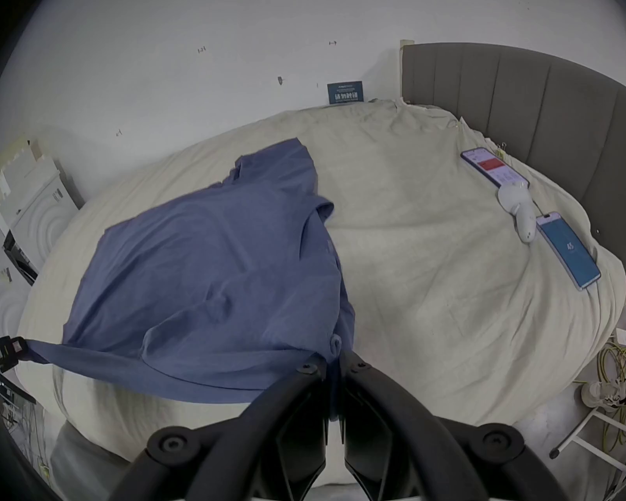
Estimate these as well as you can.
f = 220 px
The camera's distance to pixel (453,174) comes out to 35.7 centimetres.
Pixel (453,174) and pixel (434,291) are 27.2 centimetres apart.
In camera coordinates, pixel (434,291) has a depth of 22.2 centimetres.
